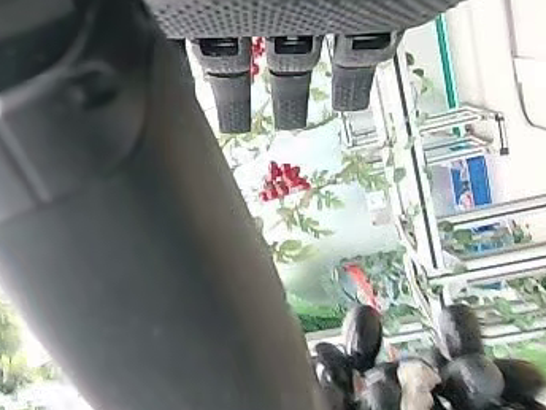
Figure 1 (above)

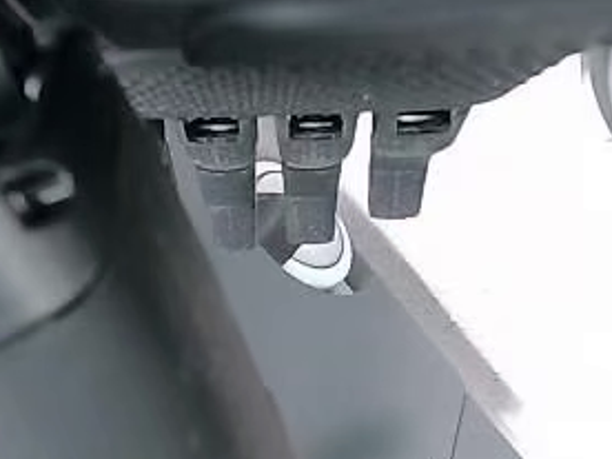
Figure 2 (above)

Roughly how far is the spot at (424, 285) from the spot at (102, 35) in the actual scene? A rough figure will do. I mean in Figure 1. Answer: 105 centimetres
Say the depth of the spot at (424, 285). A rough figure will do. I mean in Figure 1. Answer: 103 centimetres
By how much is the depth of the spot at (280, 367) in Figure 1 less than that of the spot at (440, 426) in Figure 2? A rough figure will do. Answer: 55 centimetres
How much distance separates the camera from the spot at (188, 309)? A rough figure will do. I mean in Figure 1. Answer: 8 centimetres
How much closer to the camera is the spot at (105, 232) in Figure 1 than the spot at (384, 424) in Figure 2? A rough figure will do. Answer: 51 centimetres
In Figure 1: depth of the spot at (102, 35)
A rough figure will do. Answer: 6 centimetres
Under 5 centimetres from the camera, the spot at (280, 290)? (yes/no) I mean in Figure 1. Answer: no
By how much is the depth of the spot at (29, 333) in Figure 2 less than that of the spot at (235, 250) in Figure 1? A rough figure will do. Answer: 2 centimetres
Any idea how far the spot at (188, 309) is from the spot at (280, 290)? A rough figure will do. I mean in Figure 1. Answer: 2 centimetres
